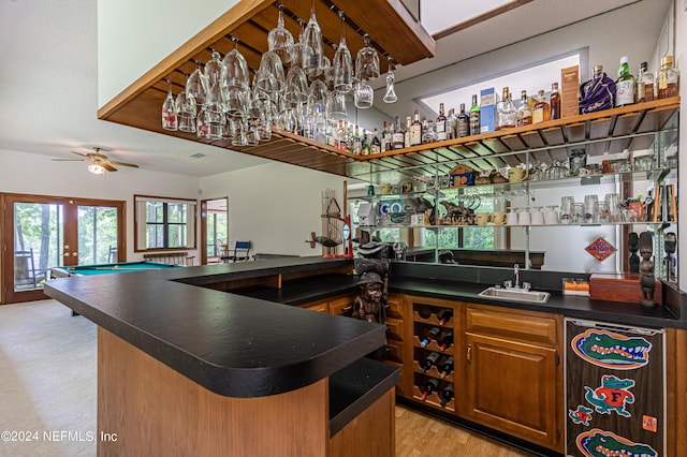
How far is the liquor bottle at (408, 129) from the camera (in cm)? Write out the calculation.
Edge pixels: (408, 115), (407, 147)
Real span ≈ 28.0 cm
Span in the image = √((408 - 407)² + (147 - 115)²) = 32 px
Focal length ≈ 320 px
Depth = focal length · real span / span in the image = 320 · 28.0 / 32 = 280.0 cm
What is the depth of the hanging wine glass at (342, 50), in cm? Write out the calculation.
Edge pixels: (342, 12), (339, 93)
Real span ≈ 36.5 cm
Span in the image = √((342 - 339)² + (93 - 12)²) = 81 px
Depth = focal length · real span / span in the image = 320 · 36.5 / 81 = 144.2 cm
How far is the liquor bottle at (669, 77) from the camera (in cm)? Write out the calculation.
Edge pixels: (667, 55), (668, 97)
Real span ≈ 24.5 cm
Span in the image = √((668 - 667)² + (97 - 55)²) = 42 px
Depth = focal length · real span / span in the image = 320 · 24.5 / 42 = 186.7 cm
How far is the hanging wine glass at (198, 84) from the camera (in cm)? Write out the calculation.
Edge pixels: (199, 63), (193, 99)
Real span ≈ 18.0 cm
Span in the image = √((199 - 193)² + (99 - 63)²) = 36 px
Depth = focal length · real span / span in the image = 320 · 18.0 / 36 = 160.0 cm
